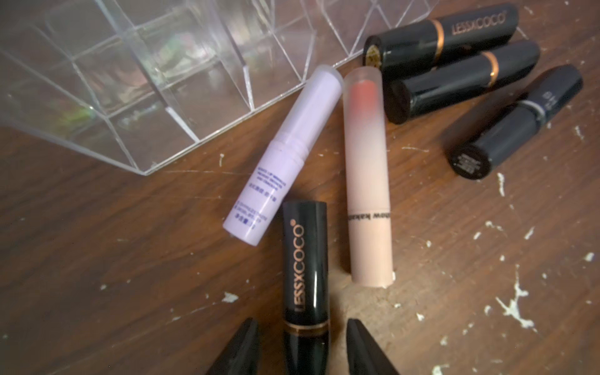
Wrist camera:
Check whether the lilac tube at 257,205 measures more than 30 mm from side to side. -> No
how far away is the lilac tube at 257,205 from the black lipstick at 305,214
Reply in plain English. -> Best guess: 20 mm.
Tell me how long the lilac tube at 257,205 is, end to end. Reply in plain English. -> Best guess, 84 mm.
